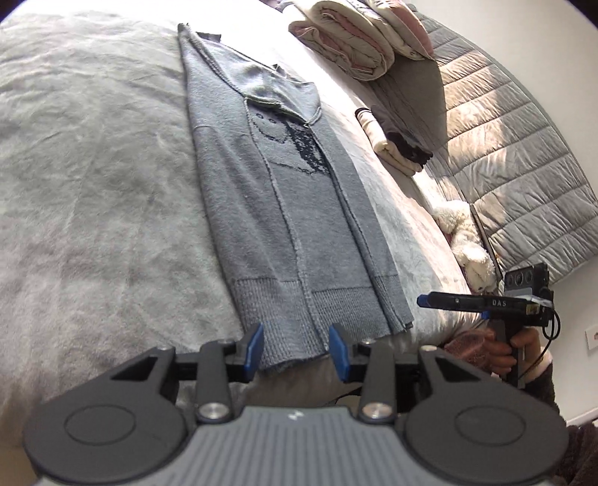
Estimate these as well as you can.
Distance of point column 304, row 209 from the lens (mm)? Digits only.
302
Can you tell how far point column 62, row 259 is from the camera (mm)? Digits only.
123
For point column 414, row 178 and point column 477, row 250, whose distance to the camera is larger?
point column 414, row 178
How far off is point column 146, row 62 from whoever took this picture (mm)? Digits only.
241
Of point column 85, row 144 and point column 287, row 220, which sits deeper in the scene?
point column 287, row 220
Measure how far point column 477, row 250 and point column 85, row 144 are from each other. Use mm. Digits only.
846
